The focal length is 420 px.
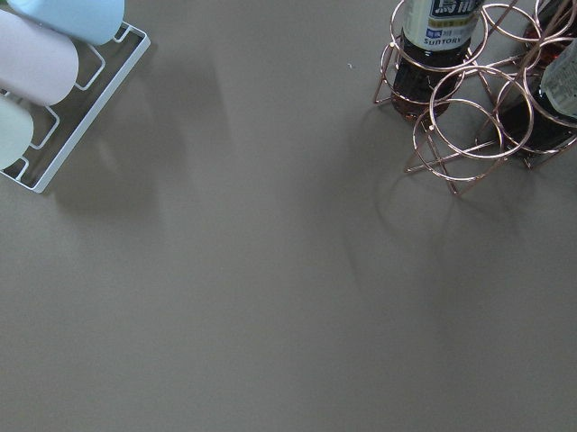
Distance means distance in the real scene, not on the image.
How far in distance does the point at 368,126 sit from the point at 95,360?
0.389 m

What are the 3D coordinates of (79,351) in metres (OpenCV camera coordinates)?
(-0.217, 0.138, 0.434)

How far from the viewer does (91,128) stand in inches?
19.59

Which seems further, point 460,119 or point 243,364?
point 460,119

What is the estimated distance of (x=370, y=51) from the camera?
1.661ft

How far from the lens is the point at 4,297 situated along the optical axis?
0.452m

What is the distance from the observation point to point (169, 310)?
0.441 m

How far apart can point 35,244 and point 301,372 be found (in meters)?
0.323

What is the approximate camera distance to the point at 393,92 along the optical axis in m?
0.442

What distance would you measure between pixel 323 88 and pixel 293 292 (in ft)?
0.791

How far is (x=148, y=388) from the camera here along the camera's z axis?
1.385 feet

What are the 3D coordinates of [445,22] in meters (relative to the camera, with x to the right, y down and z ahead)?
(0.124, -0.155, 0.331)

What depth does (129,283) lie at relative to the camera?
44.9 cm

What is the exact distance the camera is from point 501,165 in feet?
1.523

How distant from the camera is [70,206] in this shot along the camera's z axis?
0.474m

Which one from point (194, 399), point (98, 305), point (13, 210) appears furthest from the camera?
point (13, 210)

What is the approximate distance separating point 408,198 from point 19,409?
460mm

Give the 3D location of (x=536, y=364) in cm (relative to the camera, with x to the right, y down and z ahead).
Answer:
(24.4, 14.4, 41.1)

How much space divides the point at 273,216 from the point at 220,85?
17.7 cm

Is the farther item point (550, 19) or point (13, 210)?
point (13, 210)

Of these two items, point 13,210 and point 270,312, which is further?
point 13,210

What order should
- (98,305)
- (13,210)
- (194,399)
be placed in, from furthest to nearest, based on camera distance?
(13,210) → (98,305) → (194,399)

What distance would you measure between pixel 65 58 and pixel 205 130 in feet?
0.508
